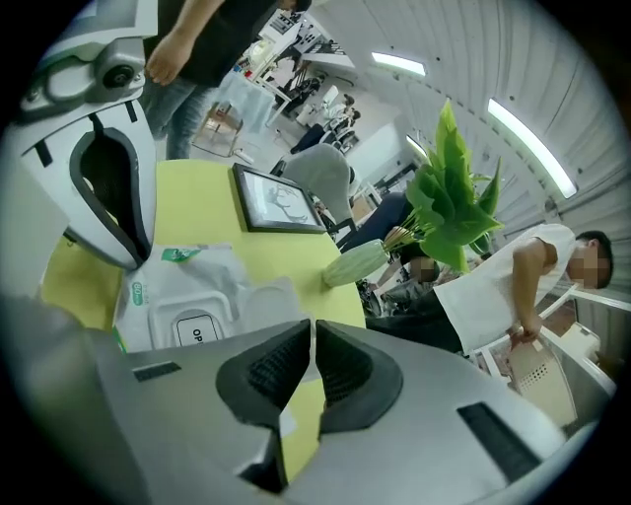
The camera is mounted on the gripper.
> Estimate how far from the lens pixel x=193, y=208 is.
~6.5 inches
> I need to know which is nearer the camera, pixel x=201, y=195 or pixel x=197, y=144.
Pixel x=201, y=195
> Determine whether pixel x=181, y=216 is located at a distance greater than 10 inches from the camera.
No
